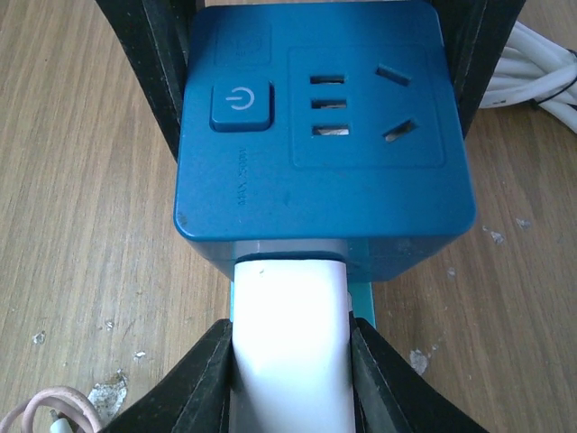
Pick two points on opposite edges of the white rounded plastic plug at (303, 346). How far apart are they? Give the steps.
Physical size ≈ 2.5 cm
Opposite edges: (233, 350), (348, 344)
Size in pixels = √((348 - 233)² + (350 - 344)²) = 115 px
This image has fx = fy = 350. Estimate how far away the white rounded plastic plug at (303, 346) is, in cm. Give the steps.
Depth = focal length · physical size / size in pixels = 350 · 2.5 / 115 = 7.6 cm
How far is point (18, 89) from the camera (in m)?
0.186
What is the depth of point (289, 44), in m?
0.079
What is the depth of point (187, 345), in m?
0.142
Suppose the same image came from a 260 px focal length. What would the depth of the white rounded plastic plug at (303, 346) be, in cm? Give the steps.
Depth = focal length · physical size / size in pixels = 260 · 2.5 / 115 = 5.7 cm
